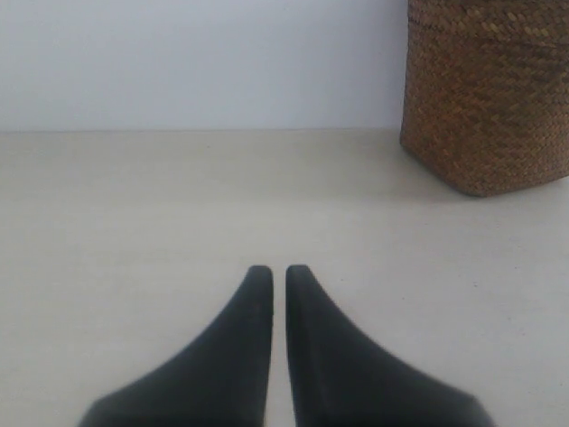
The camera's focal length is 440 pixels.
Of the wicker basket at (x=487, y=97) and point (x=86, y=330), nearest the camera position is point (x=86, y=330).
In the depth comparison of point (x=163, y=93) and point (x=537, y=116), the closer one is point (x=537, y=116).
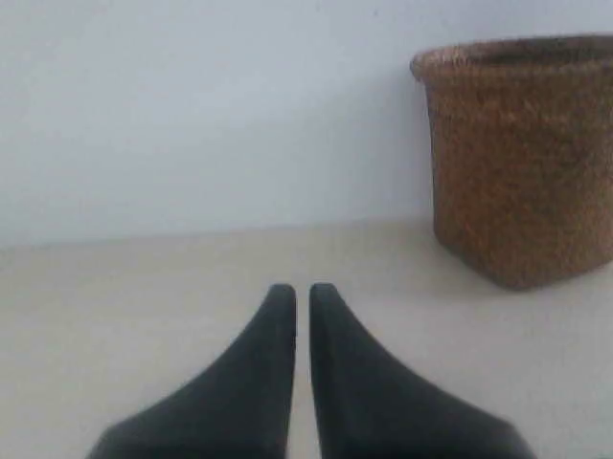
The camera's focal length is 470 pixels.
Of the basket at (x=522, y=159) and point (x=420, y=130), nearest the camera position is the basket at (x=522, y=159).
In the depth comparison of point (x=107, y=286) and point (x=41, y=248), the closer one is point (x=107, y=286).
